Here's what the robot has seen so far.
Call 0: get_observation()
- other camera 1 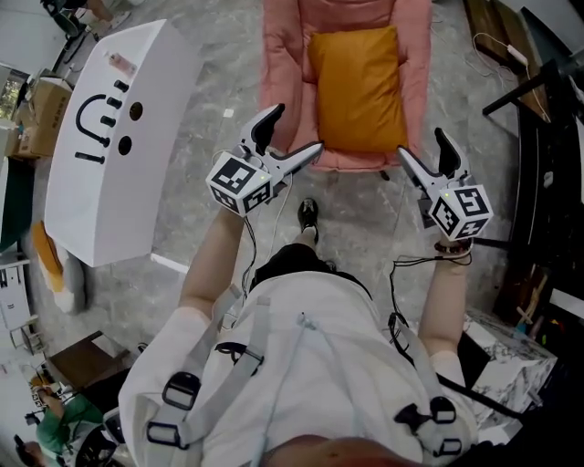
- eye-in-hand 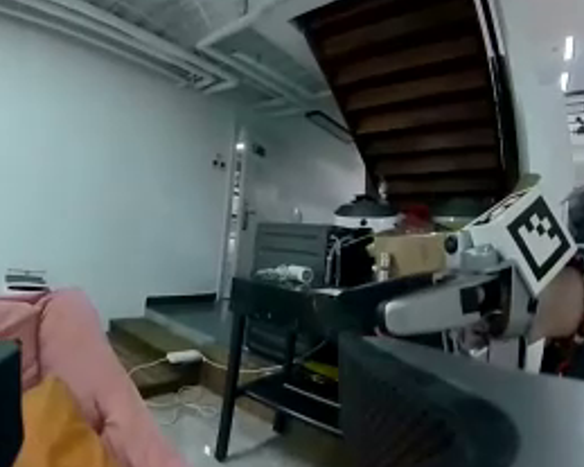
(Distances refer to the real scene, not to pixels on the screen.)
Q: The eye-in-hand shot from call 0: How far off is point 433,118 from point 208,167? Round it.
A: They're about 7ft apart.
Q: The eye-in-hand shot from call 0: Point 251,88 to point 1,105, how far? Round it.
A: Close to 9ft.
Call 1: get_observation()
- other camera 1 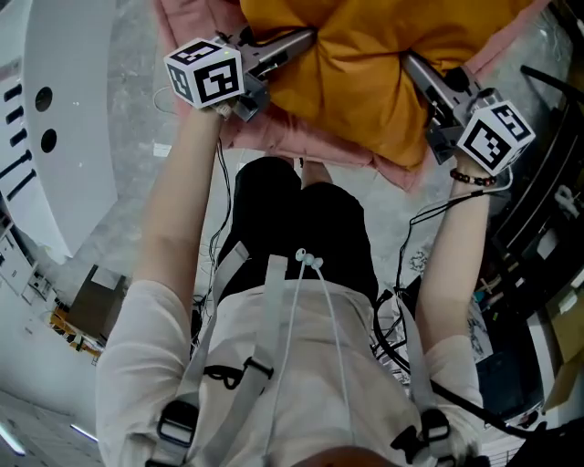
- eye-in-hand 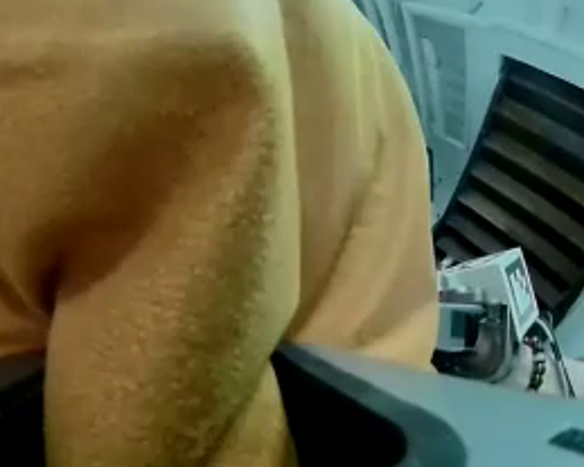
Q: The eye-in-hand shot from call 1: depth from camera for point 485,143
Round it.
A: Its depth is about 9ft.
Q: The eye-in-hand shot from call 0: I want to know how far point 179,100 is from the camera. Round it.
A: It's 10ft away.
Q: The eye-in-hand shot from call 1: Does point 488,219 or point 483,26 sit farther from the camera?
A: Probably point 488,219.
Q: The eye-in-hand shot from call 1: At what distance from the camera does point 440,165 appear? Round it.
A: Maybe 13ft.
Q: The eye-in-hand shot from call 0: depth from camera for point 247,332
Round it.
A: It's roughly 7ft from the lens.
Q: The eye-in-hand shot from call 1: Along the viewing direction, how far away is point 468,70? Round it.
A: Maybe 8ft.
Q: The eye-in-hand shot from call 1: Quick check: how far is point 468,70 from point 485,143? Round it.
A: Best guess: 2ft.
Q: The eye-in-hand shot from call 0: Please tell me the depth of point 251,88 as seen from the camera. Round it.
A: 13ft or so.
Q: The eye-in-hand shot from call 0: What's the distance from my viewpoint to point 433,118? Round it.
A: Around 9ft.
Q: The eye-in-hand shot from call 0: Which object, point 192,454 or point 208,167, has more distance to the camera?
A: Point 208,167, I'd say.
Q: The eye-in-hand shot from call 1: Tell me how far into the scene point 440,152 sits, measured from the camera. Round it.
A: Around 12ft.
